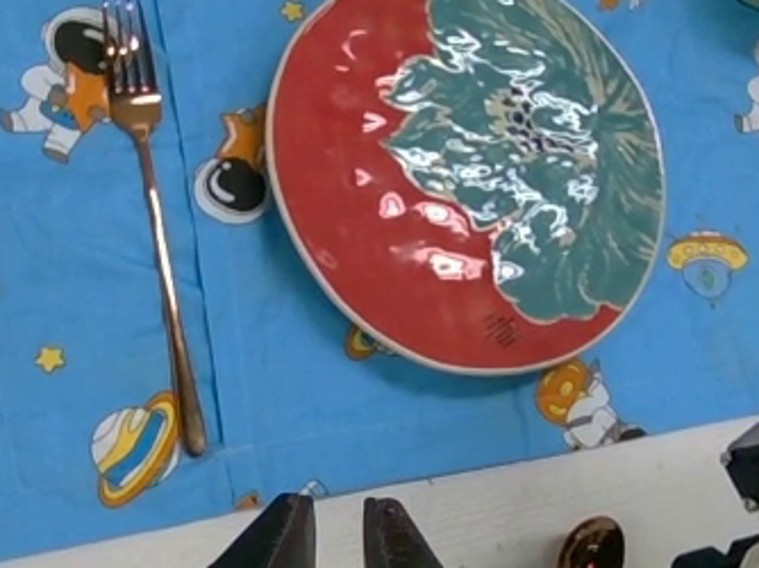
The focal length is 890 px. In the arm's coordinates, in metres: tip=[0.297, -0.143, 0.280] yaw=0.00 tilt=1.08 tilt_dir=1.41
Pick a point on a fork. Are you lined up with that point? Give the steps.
Fork: at (130, 80)
Spot straight below the gripper: (184, 547)
Gap right in the picture ≈ -0.033 m
Gap up in the picture ≈ 0.218 m
Picture right, in the arm's axes = (cos(yaw), sin(yaw)) = (cos(0.00), sin(0.00)) = (1.000, 0.000)
Picture up, in the arm's axes = (-sin(yaw), cos(yaw)) = (0.000, 1.000)
Move = gap right · picture right + gap up · picture up = -0.033 · (1.000, 0.000) + 0.218 · (0.000, 1.000) = (-0.033, 0.218) m
Goal = tip + move = (0.297, -0.143) + (-0.033, 0.218) = (0.264, 0.075) m
Distance to move = √((-0.033)² + 0.218²) = 0.220 m
Lined up (within 0.02 m)? 0.220 ≥ 0.02, so no
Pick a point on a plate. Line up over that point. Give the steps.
Plate: at (464, 155)
Spot straight below the gripper: (184, 547)
Gap right in the picture ≈ 0.134 m
Gap up in the picture ≈ 0.199 m
Picture right, in the arm's axes = (cos(yaw), sin(yaw)) = (cos(0.00), sin(0.00)) = (1.000, 0.000)
Picture up, in the arm's axes = (-sin(yaw), cos(yaw)) = (0.000, 1.000)
Move = gap right · picture right + gap up · picture up = 0.134 · (1.000, 0.000) + 0.199 · (0.000, 1.000) = (0.134, 0.199) m
Goal = tip + move = (0.297, -0.143) + (0.134, 0.199) = (0.431, 0.056) m
Distance to move = √(0.134² + 0.199²) = 0.240 m
Lined up already (within 0.02 m)? 0.240 ≥ 0.02, so no
